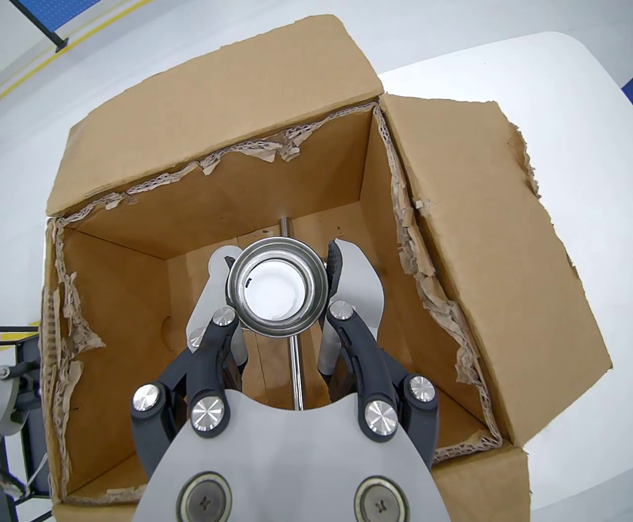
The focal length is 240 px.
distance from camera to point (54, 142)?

approx. 1.492 m

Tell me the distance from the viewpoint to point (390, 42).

approx. 1.224 m

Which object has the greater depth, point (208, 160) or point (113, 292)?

point (113, 292)

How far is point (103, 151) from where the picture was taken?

approx. 0.201 m

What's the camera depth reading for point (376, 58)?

approx. 1.211 m

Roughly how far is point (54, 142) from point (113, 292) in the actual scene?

approx. 2.095 m

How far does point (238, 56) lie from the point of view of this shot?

approx. 0.208 m

